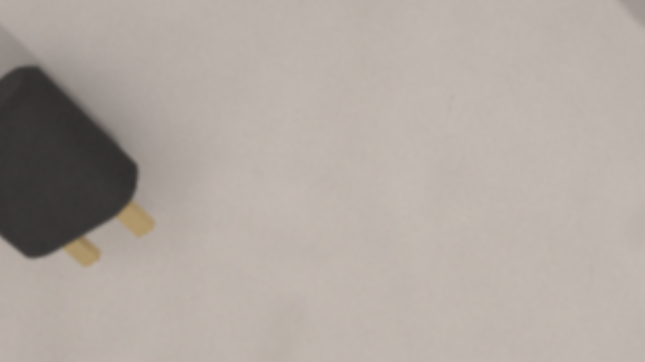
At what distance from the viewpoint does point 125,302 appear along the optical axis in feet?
0.912

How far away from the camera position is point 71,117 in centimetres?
20.7

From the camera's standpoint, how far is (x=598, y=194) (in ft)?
0.874

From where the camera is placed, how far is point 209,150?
239 millimetres

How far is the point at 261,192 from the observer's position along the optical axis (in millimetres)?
251

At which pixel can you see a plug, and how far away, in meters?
(34, 167), 0.205 meters

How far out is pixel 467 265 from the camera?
0.282m

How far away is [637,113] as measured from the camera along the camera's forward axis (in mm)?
247
